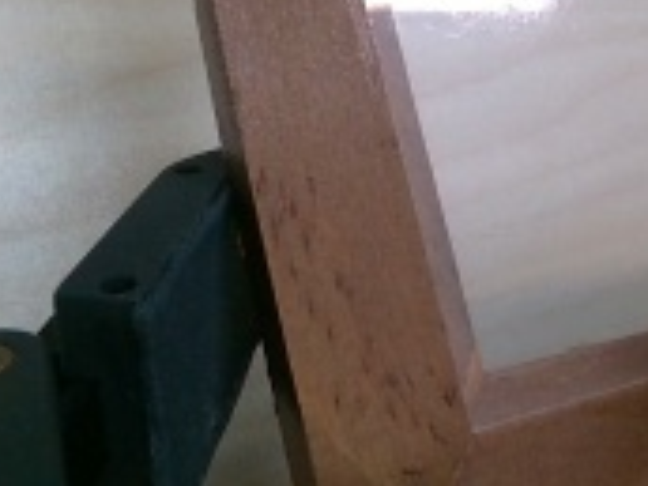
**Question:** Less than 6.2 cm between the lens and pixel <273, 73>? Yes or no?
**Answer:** No.

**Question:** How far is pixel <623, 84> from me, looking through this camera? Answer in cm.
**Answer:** 17.4 cm.

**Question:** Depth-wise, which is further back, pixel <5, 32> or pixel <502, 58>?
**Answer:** Pixel <502, 58>.

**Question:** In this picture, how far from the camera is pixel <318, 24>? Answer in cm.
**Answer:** 8.7 cm.

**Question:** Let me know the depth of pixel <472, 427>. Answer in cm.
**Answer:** 7.7 cm.

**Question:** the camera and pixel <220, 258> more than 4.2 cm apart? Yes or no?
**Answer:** Yes.

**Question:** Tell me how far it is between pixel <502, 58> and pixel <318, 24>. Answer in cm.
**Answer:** 8.9 cm.

